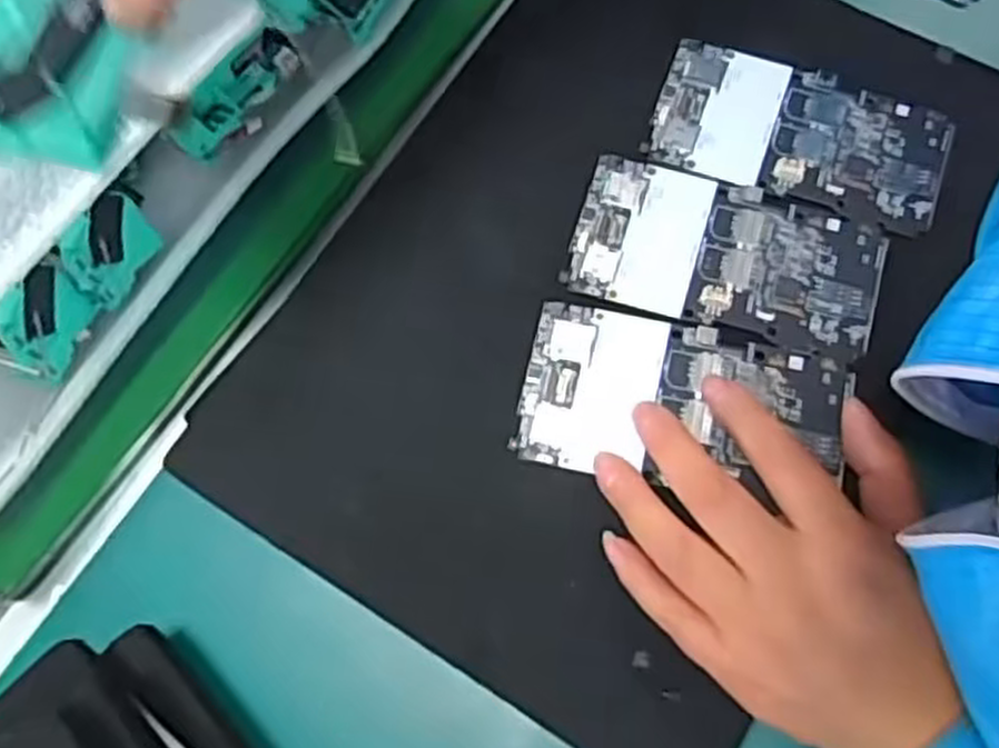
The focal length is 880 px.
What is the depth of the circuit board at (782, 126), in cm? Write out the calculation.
Edges: (658, 96), (942, 181)
True size ≈ 13.5 cm
Apparent size = √((942 - 658)² + (181 - 96)²) = 296 px
Depth = focal length · true size / apparent size = 880 · 13.5 / 296 = 40.1 cm
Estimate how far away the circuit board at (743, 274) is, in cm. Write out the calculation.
Edges: (577, 219), (878, 299)
True size ≈ 13.4 cm
Apparent size = √((878 - 577)² + (299 - 219)²) = 311 px
Depth = focal length · true size / apparent size = 880 · 13.4 / 311 = 37.9 cm
